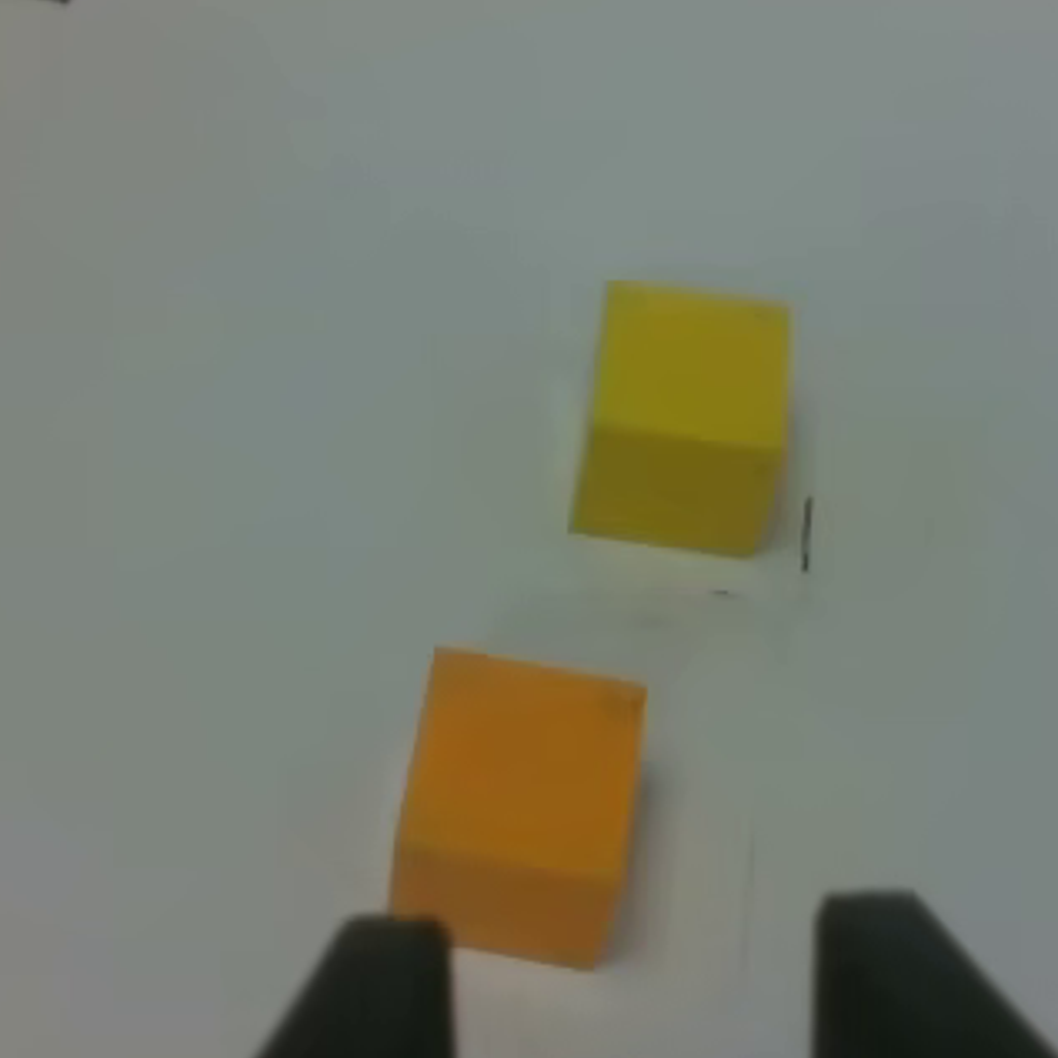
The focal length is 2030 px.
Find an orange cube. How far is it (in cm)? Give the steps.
Location: (525, 806)
Endpoints: (493, 954), (546, 665)
Size in pixels = √((546 - 493)² + (954 - 665)²) = 294 px
Physical size ≈ 5.5 cm
Distance = focal length × physical size / size in pixels = 2030 × 5.5 / 294 = 38.0 cm
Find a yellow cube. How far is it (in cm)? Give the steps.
Location: (682, 408)
Endpoints: (670, 545), (708, 291)
Size in pixels = √((708 - 670)² + (545 - 291)²) = 257 px
Physical size ≈ 5.5 cm
Distance = focal length × physical size / size in pixels = 2030 × 5.5 / 257 = 43.4 cm
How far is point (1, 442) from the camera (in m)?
0.433
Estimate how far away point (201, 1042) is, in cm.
35.8
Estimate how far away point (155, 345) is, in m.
0.455
